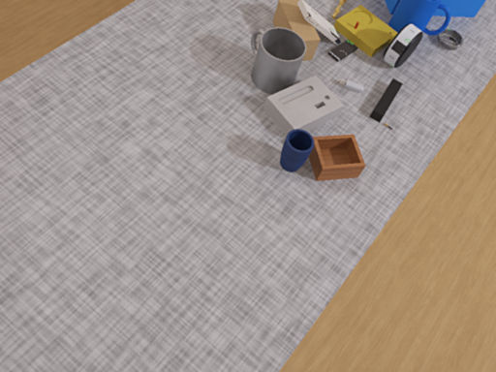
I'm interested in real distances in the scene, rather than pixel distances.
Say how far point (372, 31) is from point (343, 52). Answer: 90 millimetres
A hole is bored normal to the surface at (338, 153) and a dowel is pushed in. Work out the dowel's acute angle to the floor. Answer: 88 degrees
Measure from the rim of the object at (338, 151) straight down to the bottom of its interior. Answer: 30 millimetres
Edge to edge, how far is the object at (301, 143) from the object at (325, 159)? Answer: 15 millimetres
